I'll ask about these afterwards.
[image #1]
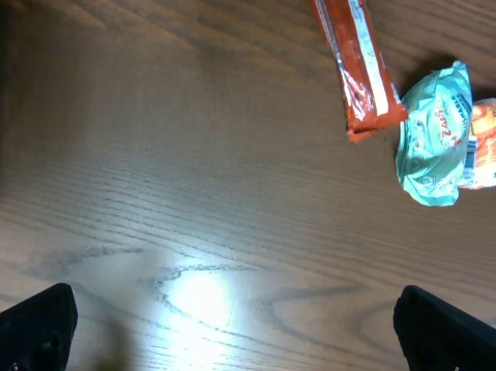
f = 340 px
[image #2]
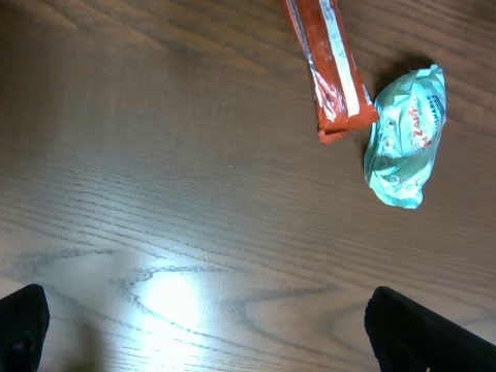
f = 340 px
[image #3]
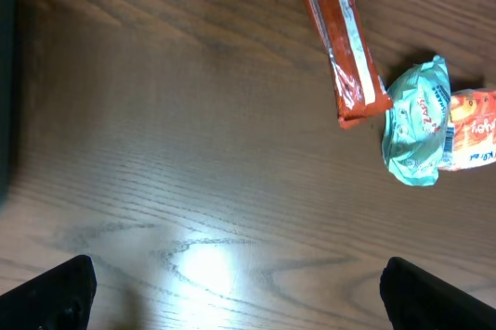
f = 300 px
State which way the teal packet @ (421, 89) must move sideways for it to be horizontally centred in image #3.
left
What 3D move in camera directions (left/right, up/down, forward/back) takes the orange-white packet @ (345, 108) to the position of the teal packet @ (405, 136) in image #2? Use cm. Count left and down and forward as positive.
(-5.0, 2.2, 0.1)
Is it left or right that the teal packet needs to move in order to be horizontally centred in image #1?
left
